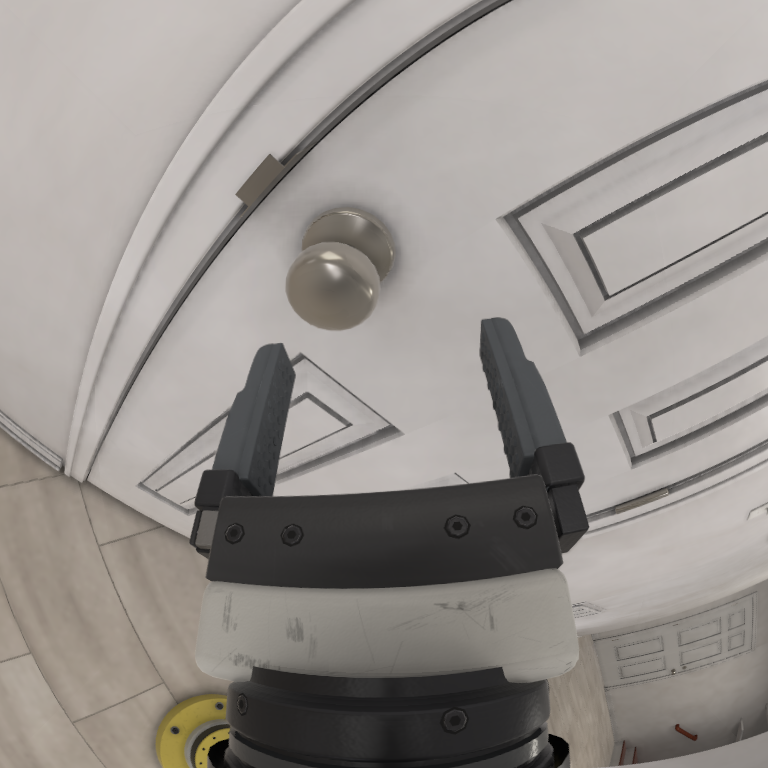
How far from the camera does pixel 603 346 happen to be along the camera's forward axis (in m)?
0.266

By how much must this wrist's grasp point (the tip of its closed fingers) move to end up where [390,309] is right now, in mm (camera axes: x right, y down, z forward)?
(5, -42, 138)

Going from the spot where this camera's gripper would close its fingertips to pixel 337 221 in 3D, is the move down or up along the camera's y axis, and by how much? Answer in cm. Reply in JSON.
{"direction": "up", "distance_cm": 8.8}

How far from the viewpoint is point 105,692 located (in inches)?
19.26

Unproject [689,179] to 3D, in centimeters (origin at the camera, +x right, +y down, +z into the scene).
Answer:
(20.1, -13.4, 15.6)

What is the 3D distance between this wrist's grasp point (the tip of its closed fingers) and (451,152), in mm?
135

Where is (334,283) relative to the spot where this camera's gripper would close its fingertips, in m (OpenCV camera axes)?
(-0.025, -0.039, 0.053)

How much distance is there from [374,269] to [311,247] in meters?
0.036

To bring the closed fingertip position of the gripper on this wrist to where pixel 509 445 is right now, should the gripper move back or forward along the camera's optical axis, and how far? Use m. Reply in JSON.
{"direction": "back", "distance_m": 0.033}

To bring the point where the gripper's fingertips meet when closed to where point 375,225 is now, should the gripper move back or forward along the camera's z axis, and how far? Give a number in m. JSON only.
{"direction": "forward", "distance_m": 0.083}

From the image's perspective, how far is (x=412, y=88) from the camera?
154 millimetres

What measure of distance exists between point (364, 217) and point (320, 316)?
70mm

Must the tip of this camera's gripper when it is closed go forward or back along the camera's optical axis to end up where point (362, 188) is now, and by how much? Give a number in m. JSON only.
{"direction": "forward", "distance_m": 0.073}

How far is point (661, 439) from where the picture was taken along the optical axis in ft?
1.139

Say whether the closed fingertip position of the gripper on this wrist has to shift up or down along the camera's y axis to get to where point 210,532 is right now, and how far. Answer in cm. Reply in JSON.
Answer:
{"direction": "down", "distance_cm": 4.8}

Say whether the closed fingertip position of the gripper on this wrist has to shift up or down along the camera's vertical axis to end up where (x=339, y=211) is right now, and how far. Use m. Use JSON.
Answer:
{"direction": "up", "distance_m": 0.093}

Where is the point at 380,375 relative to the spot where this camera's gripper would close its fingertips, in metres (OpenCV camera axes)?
(-0.003, 0.006, 0.191)

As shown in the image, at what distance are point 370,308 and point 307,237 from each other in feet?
0.236

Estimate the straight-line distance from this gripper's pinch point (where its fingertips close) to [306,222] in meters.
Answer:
0.141

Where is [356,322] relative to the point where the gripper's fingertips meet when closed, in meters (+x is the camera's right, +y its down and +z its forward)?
(-0.015, -0.022, 0.076)
